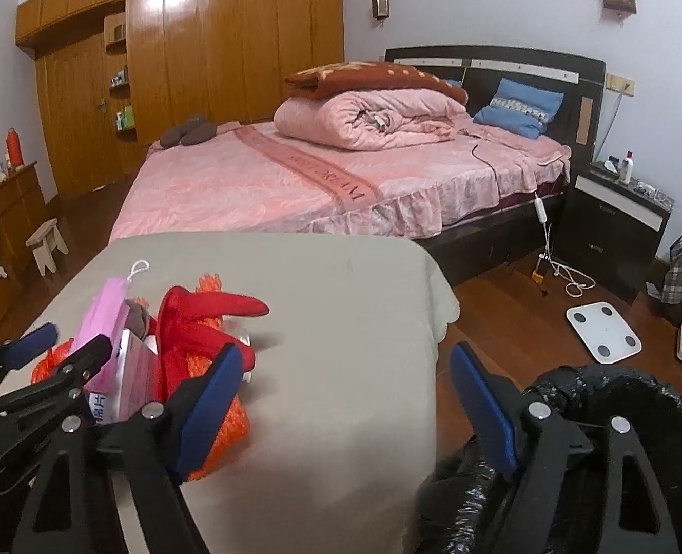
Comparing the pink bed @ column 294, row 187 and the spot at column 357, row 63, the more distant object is the spot at column 357, row 63.
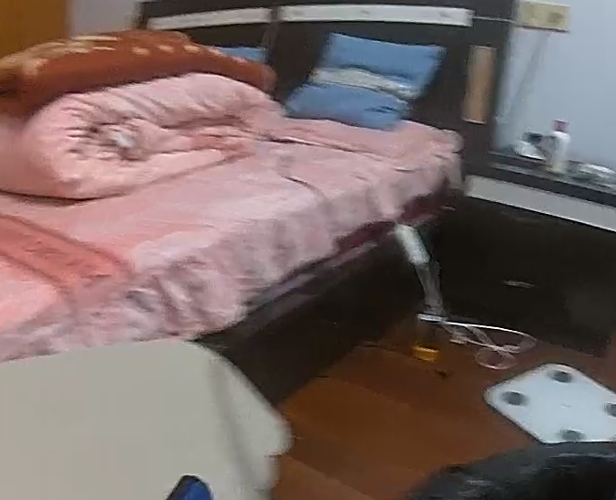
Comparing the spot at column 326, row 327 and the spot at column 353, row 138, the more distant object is the spot at column 353, row 138.
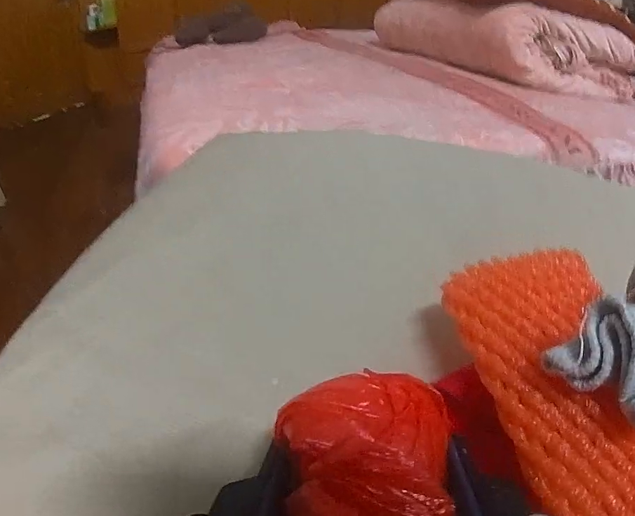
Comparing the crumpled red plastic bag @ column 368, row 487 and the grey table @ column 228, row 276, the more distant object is the grey table.
